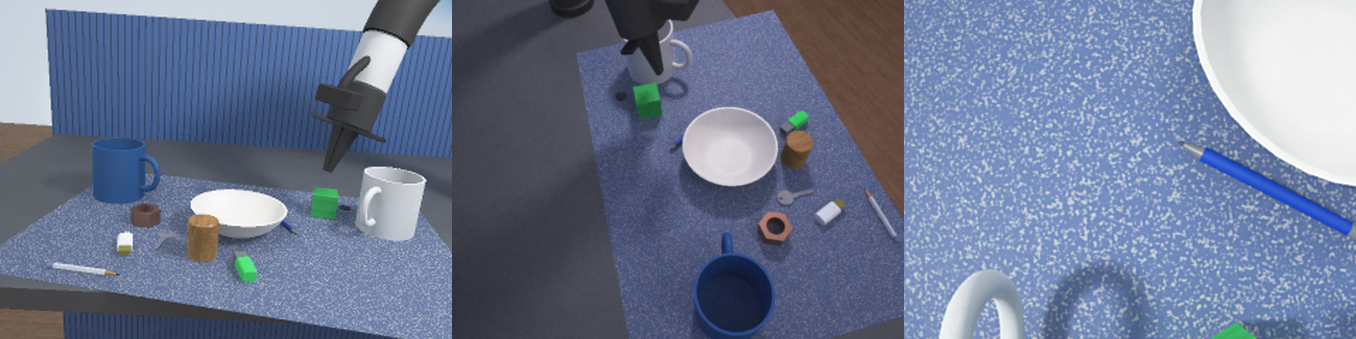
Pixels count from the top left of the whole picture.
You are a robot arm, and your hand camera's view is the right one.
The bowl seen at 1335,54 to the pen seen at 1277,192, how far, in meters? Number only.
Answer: 0.080
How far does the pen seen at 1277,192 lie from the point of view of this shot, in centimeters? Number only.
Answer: 17.3
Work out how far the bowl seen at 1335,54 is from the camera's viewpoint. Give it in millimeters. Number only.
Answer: 188
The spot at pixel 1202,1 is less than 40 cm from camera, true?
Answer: yes
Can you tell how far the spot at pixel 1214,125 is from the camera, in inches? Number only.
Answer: 7.4
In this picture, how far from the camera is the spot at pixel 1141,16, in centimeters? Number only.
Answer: 20.3
